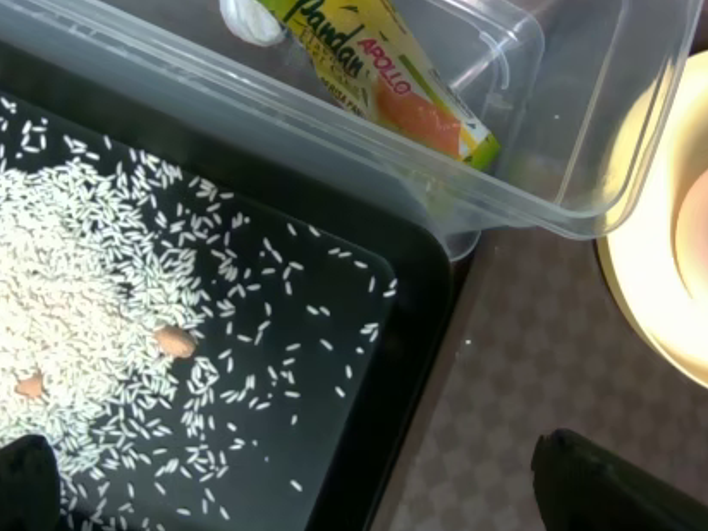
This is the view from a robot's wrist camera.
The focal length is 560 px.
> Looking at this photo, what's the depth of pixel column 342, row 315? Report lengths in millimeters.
~268 millimeters
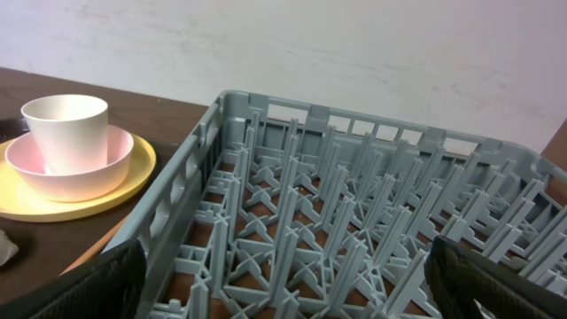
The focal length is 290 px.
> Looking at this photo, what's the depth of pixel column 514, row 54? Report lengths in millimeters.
~514 millimeters
